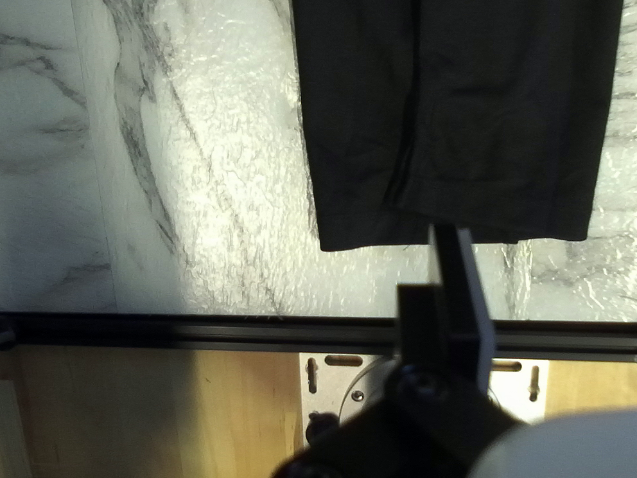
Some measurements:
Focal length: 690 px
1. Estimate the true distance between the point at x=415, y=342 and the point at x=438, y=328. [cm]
About 0.5 cm.
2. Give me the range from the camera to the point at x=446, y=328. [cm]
About 11.4 cm.
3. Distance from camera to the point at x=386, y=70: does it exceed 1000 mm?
No.
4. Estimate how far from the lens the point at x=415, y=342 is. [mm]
About 123 mm.
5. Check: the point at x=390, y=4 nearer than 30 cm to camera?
No.
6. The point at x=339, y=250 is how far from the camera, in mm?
About 489 mm.
